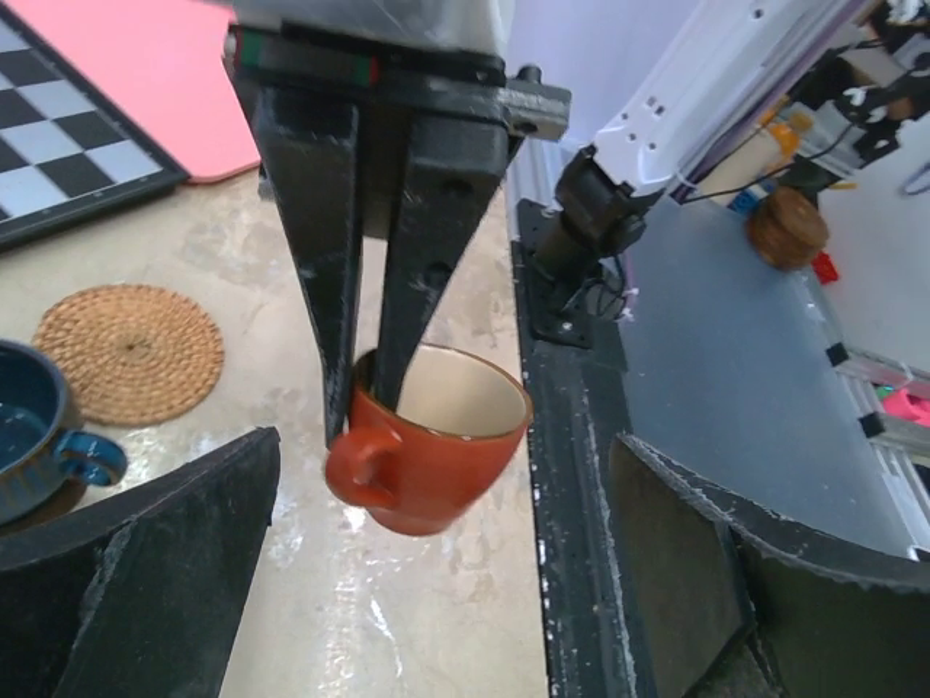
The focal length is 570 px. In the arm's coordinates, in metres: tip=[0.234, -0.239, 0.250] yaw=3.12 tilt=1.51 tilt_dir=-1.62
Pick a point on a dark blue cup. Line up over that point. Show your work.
Dark blue cup: pixel (47, 450)
Going straight down, the gripper lands at: (385, 516)
Error right in the picture ≈ -0.131 m
Error up in the picture ≈ 0.053 m
Picture right, in the arm's axes = (cos(yaw), sin(yaw)) = (cos(3.12), sin(3.12)) = (-1.000, 0.022)
Picture up, in the arm's axes = (-sin(yaw), cos(yaw)) = (-0.022, -1.000)
Move = error right × picture right + error up × picture up = -0.131 × (-1.000, 0.022) + 0.053 × (-0.022, -1.000) = (0.130, -0.056) m
Target = tip + move = (0.234, -0.239) + (0.130, -0.056) = (0.364, -0.295) m
Length of the move = √(0.130² + (-0.056)²) = 0.142 m
Lined up before the move (within 0.02 m)? 0.142 ≥ 0.02, so no
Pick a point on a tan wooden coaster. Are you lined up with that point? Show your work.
Tan wooden coaster: pixel (137, 349)
Going straight down, the gripper lands at: (385, 516)
Error right in the picture ≈ -0.127 m
Error up in the picture ≈ 0.155 m
Picture right, in the arm's axes = (cos(yaw), sin(yaw)) = (cos(3.12), sin(3.12)) = (-1.000, 0.022)
Picture up, in the arm's axes = (-sin(yaw), cos(yaw)) = (-0.022, -1.000)
Move = error right × picture right + error up × picture up = -0.127 × (-1.000, 0.022) + 0.155 × (-0.022, -1.000) = (0.124, -0.158) m
Target = tip + move = (0.234, -0.239) + (0.124, -0.158) = (0.358, -0.397) m
Length of the move = √(0.124² + (-0.158)²) = 0.201 m
Lined up (within 0.02 m)? 0.201 ≥ 0.02, so no
